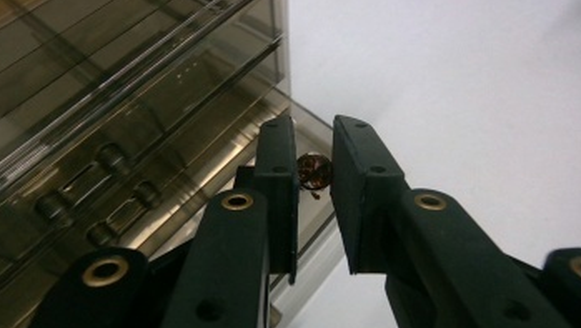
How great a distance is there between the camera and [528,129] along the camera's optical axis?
23.9cm

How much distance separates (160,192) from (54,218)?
0.055m

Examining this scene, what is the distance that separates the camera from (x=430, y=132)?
240 millimetres

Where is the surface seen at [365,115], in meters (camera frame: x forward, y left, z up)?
(0.248, -0.051, 0.033)

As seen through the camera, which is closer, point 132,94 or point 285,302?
point 132,94

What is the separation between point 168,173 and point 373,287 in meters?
0.121

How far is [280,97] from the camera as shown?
22.1cm

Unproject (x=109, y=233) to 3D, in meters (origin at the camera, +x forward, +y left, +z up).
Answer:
(0.154, 0.078, -0.030)

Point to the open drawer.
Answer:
(302, 130)

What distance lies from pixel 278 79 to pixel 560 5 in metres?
0.258

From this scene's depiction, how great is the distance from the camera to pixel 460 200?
8.47 inches

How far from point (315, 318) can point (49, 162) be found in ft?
0.460

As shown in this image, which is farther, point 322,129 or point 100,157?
point 322,129

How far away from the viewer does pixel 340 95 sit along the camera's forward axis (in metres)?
0.257

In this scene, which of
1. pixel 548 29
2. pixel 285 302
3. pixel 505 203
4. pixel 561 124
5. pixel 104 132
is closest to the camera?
pixel 104 132

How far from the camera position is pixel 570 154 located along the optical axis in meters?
0.228

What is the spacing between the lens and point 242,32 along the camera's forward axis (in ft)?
0.519

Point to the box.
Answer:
(104, 89)

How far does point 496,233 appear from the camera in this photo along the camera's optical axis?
0.205 meters
